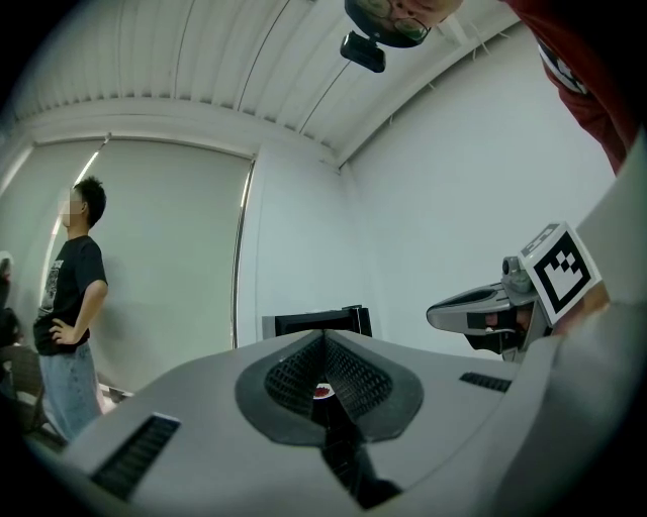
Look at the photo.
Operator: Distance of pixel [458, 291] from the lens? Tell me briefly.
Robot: Roughly 806mm.
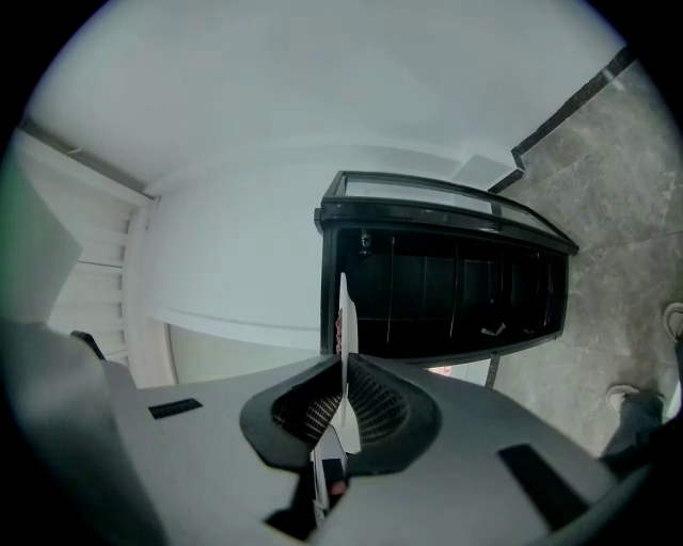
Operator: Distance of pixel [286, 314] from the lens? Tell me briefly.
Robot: Roughly 811mm.
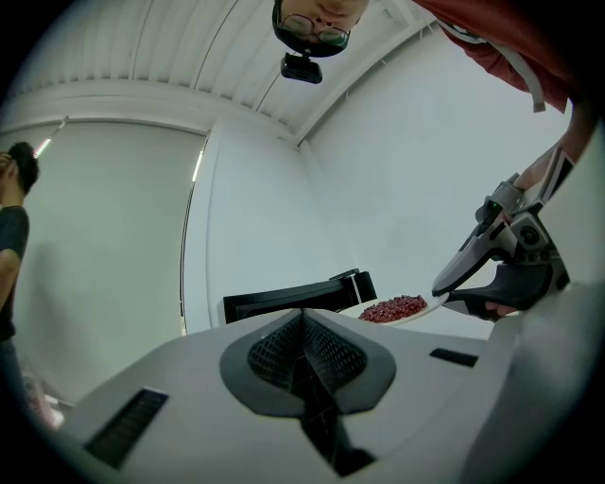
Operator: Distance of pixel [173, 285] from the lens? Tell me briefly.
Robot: Roughly 463mm.
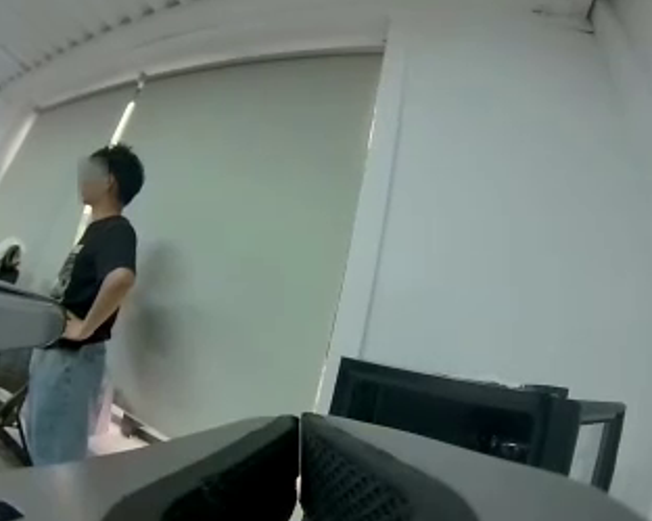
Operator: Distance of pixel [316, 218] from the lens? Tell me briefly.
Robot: Roughly 1341mm.
